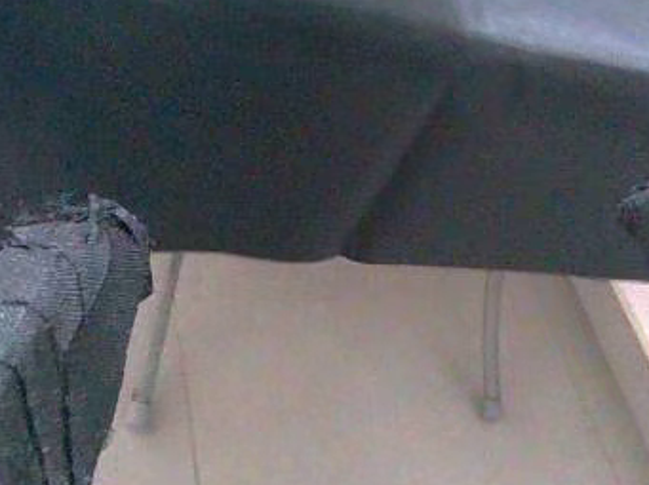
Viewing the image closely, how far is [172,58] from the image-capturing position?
0.723 feet

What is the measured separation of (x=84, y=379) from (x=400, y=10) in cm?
18.4

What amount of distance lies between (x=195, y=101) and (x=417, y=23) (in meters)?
0.073

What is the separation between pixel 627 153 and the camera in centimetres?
28.2

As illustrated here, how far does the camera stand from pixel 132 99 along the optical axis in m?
0.227

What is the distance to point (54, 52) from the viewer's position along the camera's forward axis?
213mm

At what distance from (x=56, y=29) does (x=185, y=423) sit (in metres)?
0.727

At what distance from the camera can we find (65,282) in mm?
77

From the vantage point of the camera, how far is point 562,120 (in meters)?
0.264

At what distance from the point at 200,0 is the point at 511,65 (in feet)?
0.335

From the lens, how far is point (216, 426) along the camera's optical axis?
0.895 metres

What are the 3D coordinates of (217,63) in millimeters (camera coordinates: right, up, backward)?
(-32, 53, -224)

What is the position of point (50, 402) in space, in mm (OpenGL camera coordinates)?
(-25, -14, -73)

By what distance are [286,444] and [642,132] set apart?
0.711m

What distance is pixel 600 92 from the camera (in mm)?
260

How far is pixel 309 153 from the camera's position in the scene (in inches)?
9.92

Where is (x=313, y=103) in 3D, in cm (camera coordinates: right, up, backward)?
(-0.4, 4.4, -23.9)
